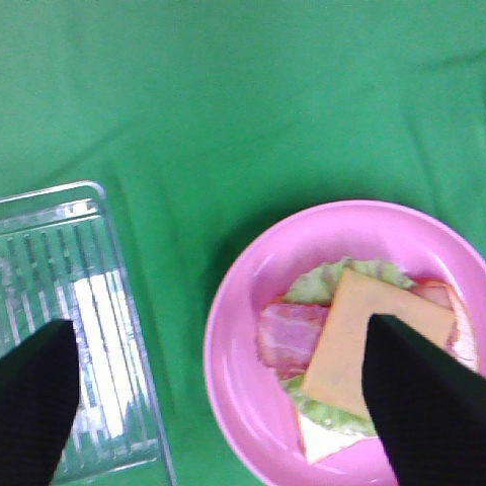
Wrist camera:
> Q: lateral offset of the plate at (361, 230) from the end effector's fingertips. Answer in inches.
right by 4.1 inches
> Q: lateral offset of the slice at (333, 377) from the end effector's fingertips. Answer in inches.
right by 3.0 inches
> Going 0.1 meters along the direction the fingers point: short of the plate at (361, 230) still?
yes
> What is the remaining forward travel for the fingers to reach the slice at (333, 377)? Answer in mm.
roughly 168 millimeters
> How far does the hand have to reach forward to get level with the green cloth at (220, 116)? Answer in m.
roughly 0.256 meters
